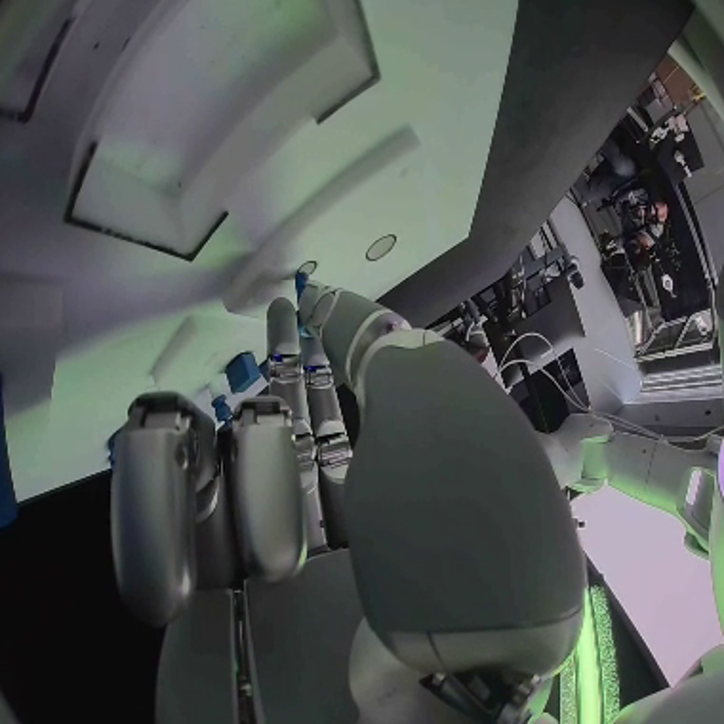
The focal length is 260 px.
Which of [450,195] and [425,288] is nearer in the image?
[450,195]

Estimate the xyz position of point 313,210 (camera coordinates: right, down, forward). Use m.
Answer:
(-0.022, -0.054, 0.107)

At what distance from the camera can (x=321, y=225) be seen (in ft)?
0.376

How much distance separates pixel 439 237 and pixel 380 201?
109 mm

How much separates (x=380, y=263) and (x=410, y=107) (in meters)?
0.106

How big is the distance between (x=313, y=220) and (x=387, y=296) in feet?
0.608

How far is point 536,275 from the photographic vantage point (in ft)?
4.247

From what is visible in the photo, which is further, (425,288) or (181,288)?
(425,288)

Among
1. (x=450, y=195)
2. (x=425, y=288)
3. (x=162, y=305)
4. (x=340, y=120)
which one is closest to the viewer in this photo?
(x=340, y=120)

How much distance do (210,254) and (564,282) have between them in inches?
68.35

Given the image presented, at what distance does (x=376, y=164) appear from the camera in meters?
0.101

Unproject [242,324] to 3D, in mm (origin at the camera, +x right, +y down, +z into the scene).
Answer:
(-76, -20, 154)

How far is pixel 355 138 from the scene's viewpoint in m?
0.088

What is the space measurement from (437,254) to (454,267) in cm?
9.8

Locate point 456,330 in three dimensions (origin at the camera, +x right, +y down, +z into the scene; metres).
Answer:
(0.616, -0.173, 1.620)

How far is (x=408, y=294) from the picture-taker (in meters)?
0.327

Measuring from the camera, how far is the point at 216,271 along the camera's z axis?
0.354 ft

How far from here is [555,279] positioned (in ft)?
4.115

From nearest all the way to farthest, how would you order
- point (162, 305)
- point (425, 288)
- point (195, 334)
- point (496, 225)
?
point (162, 305) → point (195, 334) → point (496, 225) → point (425, 288)

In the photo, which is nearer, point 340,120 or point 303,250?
point 340,120

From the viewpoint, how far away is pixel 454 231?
0.219 meters

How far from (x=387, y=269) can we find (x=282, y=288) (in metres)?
0.096

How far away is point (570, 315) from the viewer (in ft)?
3.989
